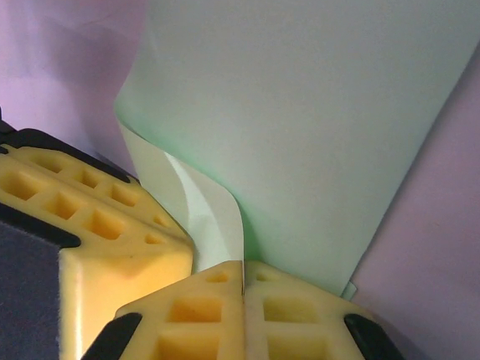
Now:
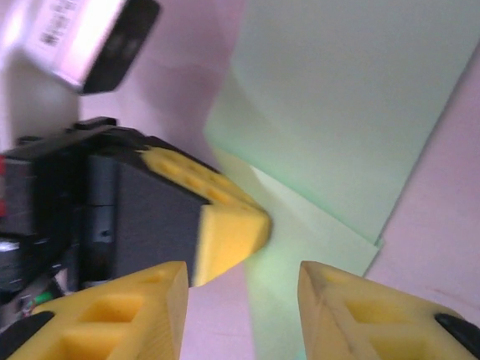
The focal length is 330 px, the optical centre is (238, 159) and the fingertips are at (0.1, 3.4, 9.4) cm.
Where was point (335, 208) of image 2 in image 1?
[288, 234]
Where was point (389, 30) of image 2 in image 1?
out of view
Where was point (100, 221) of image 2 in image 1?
out of view
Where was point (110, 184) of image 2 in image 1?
out of view
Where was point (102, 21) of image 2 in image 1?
out of view
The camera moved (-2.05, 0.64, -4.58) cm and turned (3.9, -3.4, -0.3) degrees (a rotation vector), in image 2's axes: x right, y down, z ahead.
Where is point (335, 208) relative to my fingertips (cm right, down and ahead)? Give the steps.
Match in image 1: (288, 234)
Lens distortion: small
With the camera's turn undone = (288, 234) rotated by (-3.9, 3.4, 0.3) degrees = (309, 259)
Shift in y = 259 − 208 = 51 px
Pixels from centre = 259 − 159 = 100 px
Depth = (focal length × move down − pixels from centre × move ahead) ÷ shift = (330 × 0.64 − 100 × (-4.58)) ÷ 51 = (211.2 − (-458)) ÷ 51 = 669.2 ÷ 51 = 13.1 cm
Right of the camera = (x − centre x) × depth ÷ focal length = (335 − 238) × 13.1 ÷ 330 = 3.9 cm
Down from the camera = (y − centre y) × depth ÷ focal length = (208 − 159) × 13.1 ÷ 330 = 1.9 cm
From the fingertips = (right, down, depth) − fingertips = (3.9, 1.9, 13.1) − (0.1, 3.4, 9.4) = (3.8, -1.5, 3.7) cm
If I closed now, would that point be between the fingertips? no
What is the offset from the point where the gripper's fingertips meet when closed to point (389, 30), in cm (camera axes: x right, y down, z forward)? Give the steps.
Match in image 1: out of view, so can't triangulate
Depth ≈ 11.3 cm
Right of the camera = (x − centre x) × depth ÷ focal length = (389 − 238) × 11.3 ÷ 330 = 5.2 cm
Down from the camera = (y − centre y) × depth ÷ focal length = (30 − 159) × 11.3 ÷ 330 = -4.4 cm
From the fingertips = (right, down, depth) − fingertips = (5.2, -4.4, 11.3) − (0.1, 3.4, 9.4) = (5.1, -7.8, 1.9) cm
If I closed now, would that point be between the fingertips? no
